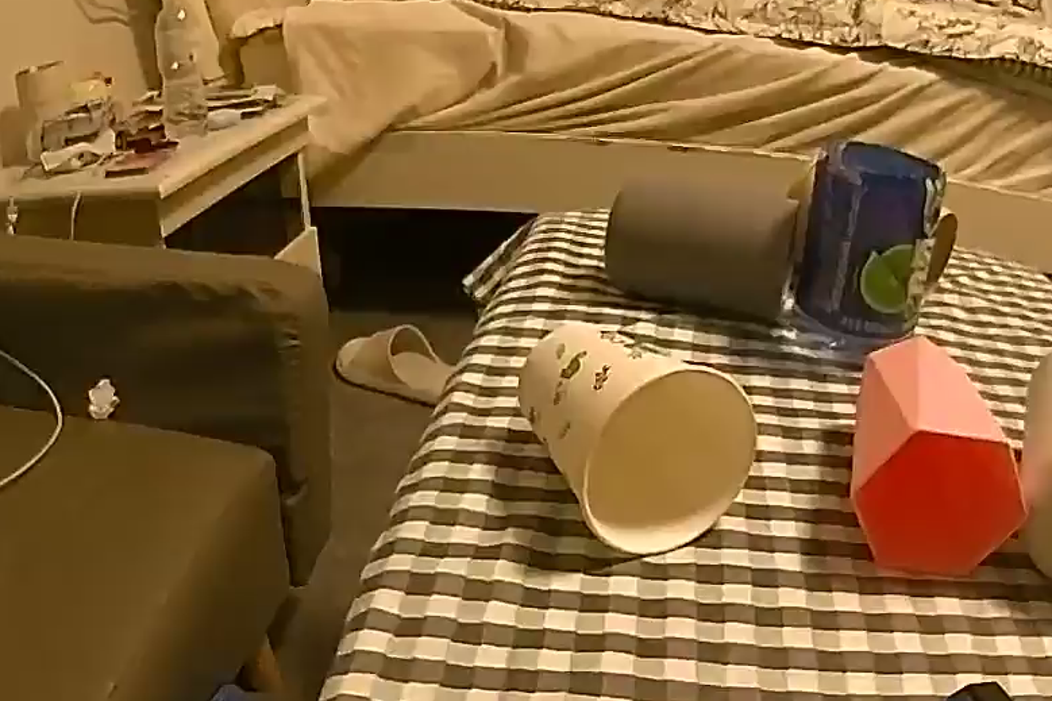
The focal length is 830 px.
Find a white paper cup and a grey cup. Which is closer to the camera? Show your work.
White paper cup: pixel (635, 435), depth ≈ 28.3 cm
Grey cup: pixel (702, 246), depth ≈ 43.7 cm
Depths: 28.3 < 43.7
Closer: white paper cup
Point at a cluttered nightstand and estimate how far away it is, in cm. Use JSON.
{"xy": [141, 173], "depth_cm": 85.8}
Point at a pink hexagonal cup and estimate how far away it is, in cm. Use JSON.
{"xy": [929, 462], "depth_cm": 27.6}
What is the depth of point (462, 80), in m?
1.276
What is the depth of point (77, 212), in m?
0.841
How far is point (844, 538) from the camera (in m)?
0.315
